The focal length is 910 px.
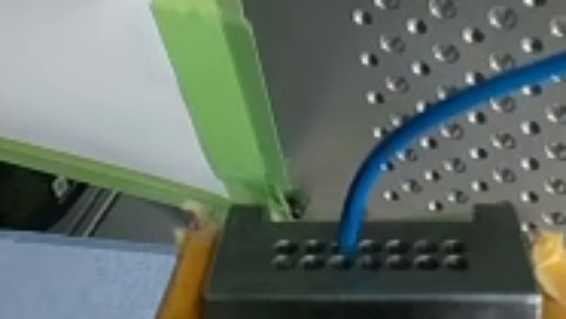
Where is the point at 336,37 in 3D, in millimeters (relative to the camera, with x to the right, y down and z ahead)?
(19, -44, 331)

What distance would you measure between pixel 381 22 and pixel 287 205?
13.3cm

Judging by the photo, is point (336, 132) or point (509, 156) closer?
point (509, 156)

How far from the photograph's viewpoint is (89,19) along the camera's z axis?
388 mm

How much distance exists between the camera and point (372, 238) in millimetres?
121

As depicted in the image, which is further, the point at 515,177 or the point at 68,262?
the point at 68,262

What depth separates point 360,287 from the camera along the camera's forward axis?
0.111m

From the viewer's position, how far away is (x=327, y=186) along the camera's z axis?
40.7 cm

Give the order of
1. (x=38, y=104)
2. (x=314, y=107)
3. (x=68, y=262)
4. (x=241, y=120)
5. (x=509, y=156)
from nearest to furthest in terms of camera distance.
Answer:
(x=509, y=156) < (x=314, y=107) < (x=241, y=120) < (x=38, y=104) < (x=68, y=262)

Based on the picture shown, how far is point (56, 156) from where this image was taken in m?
0.507

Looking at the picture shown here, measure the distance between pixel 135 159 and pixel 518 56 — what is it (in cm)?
22.8

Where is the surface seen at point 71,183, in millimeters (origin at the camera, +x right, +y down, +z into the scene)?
(-233, 27, 1038)

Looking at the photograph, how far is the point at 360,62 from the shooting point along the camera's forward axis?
336 mm

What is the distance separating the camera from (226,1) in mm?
341

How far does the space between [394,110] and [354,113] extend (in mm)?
18

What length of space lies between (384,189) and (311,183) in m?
0.038

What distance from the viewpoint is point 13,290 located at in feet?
1.717
